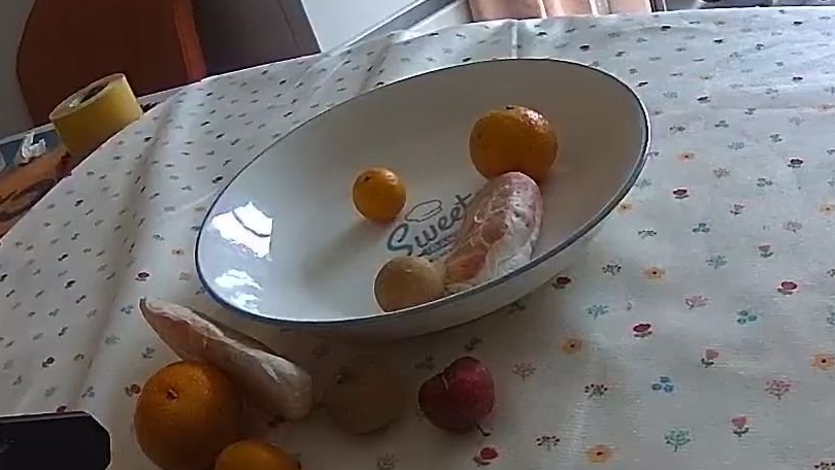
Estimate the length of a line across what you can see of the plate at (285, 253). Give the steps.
True size ~ 19.6 cm
Edges: (206, 289), (646, 118)
Size in pixels = sqrt((646 - 206)**2 + (289 - 118)**2) = 472 px
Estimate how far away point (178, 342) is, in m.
0.290
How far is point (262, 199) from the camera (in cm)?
38.1
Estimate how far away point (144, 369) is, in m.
0.340
